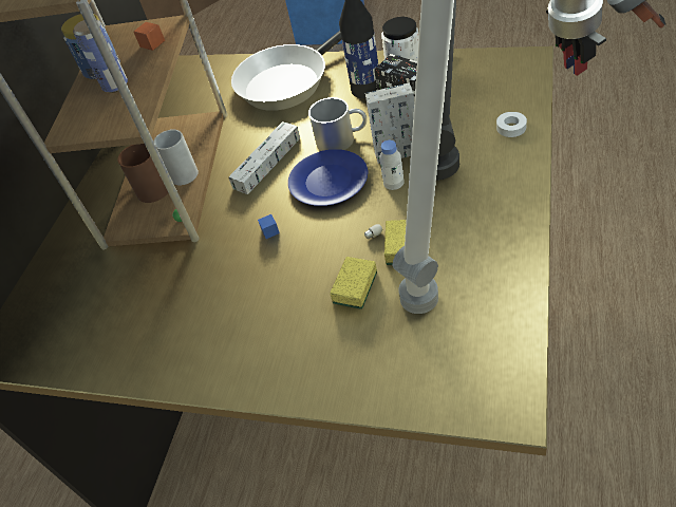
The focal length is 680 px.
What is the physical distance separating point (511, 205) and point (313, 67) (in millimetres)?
695

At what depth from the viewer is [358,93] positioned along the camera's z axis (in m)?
1.648

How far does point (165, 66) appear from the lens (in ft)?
4.494

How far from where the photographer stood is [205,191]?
4.975ft

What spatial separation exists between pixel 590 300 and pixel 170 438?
4.626 ft

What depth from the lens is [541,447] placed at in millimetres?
1022

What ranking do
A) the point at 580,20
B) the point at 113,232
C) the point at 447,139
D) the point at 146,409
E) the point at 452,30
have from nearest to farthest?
the point at 580,20 → the point at 452,30 → the point at 447,139 → the point at 113,232 → the point at 146,409

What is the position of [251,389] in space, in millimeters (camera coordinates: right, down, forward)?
(-148, 233, 1169)

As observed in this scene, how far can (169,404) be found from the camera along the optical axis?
118.2 cm

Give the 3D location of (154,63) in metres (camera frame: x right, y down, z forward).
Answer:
(-0.371, -0.384, 1.382)

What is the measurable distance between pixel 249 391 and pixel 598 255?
157.4cm

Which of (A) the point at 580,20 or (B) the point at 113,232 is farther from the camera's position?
(B) the point at 113,232

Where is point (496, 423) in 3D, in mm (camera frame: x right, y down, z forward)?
(246, 263, 1057)

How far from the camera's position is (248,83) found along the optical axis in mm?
1768

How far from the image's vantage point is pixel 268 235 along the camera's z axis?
1.393 meters

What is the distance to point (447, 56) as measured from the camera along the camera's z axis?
89.9cm

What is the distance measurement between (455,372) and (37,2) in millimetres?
882

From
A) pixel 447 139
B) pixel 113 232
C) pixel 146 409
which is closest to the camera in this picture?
pixel 447 139

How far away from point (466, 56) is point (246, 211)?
0.695 metres

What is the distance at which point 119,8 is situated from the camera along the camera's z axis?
1.741 meters

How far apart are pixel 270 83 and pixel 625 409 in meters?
1.347

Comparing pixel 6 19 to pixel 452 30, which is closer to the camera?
pixel 6 19
